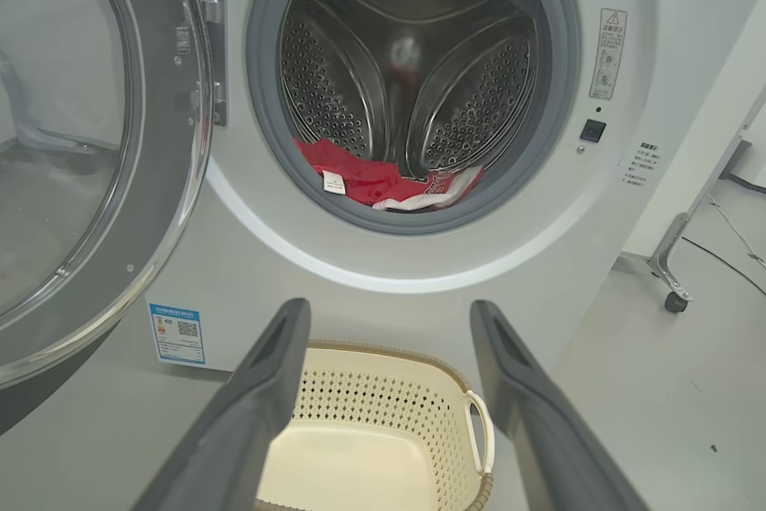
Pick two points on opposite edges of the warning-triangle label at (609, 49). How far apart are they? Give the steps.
Real size: about 7.4 cm
Edge pixels: (602, 98), (615, 10)
Size in the image = sqrt((615 - 602)^2 + (98 - 10)^2) = 89 px
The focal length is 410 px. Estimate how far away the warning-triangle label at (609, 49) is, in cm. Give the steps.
Distance from the camera = focal length * real size / size in the image = 410 * 7.4 / 89 = 34.1 cm
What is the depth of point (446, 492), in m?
0.464
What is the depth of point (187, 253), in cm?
43.0
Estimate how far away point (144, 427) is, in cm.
47.3
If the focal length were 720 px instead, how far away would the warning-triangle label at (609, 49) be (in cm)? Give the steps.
Distance from the camera = focal length * real size / size in the image = 720 * 7.4 / 89 = 59.9 cm
